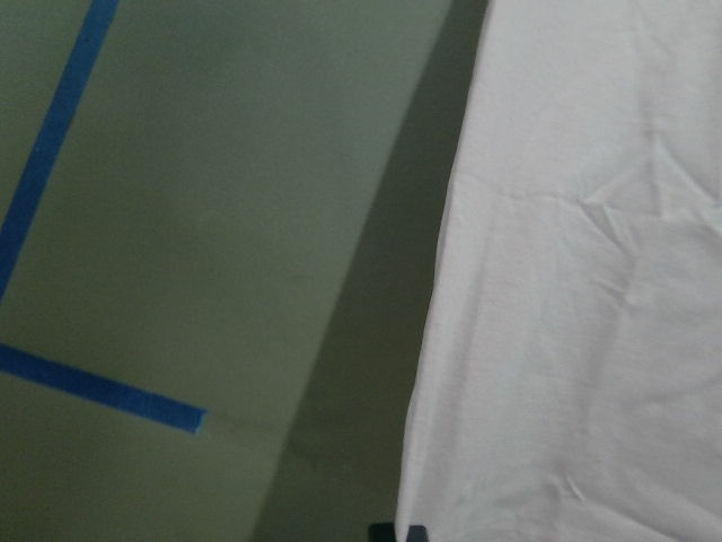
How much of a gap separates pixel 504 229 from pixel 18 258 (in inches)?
7.48

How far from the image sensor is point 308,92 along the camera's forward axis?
0.694 ft

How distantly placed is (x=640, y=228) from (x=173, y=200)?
7.37 inches

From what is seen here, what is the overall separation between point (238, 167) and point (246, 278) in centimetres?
4.4

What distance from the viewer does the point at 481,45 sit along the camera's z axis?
216 mm

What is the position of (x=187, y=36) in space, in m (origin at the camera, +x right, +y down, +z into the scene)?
(-0.070, -0.095, 0.210)

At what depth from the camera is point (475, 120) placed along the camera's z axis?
213 millimetres

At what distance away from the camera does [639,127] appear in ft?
0.71

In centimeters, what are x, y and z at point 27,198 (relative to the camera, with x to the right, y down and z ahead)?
(-12.9, -2.9, 20.3)

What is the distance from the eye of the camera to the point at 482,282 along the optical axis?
20.8cm

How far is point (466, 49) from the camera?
216mm

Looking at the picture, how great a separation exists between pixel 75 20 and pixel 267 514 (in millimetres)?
208

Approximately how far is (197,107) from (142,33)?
1.47 inches

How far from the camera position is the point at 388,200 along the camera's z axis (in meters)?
0.21

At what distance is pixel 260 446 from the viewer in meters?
0.20

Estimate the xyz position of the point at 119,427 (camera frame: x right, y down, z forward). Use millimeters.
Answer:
(-92, 58, 199)

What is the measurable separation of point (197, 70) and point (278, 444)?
0.494 ft

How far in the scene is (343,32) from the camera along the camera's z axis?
8.41 inches
